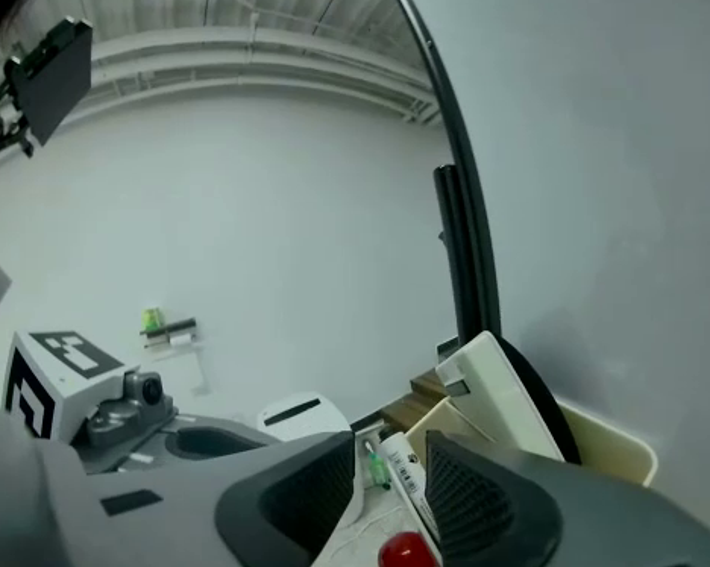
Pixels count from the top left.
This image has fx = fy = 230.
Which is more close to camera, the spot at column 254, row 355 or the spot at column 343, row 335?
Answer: The spot at column 254, row 355.
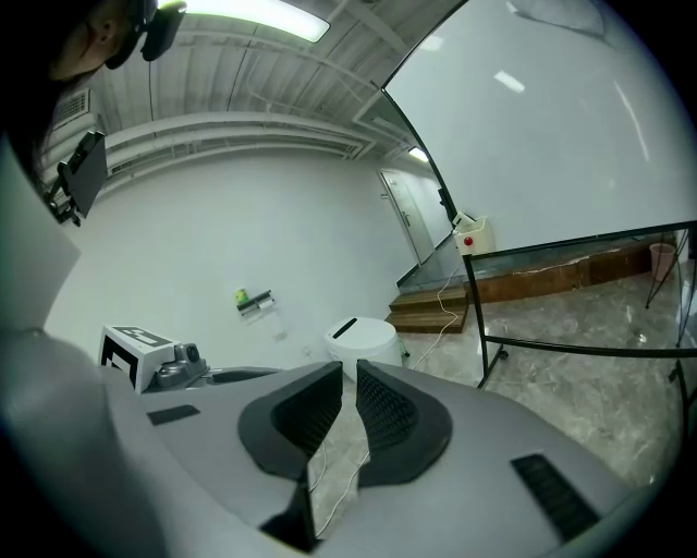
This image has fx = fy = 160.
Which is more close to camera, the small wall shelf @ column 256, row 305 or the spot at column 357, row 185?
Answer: The small wall shelf @ column 256, row 305.
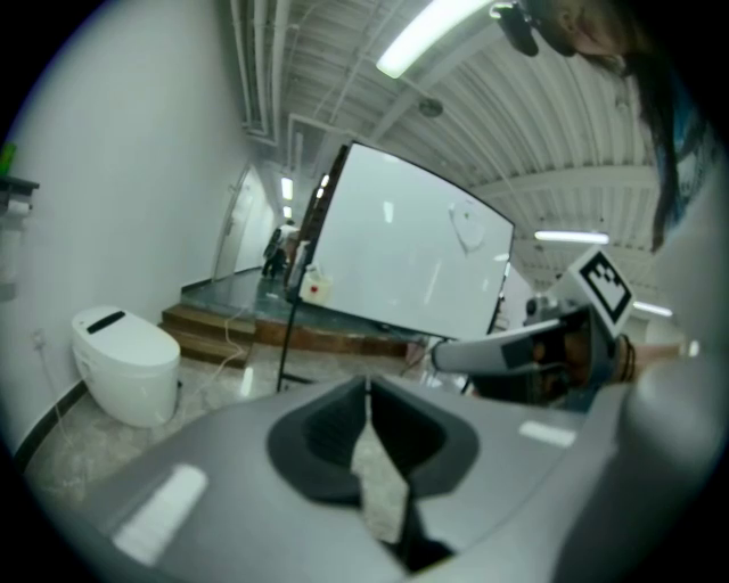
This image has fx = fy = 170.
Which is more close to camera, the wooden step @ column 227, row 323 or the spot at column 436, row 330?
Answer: The spot at column 436, row 330.
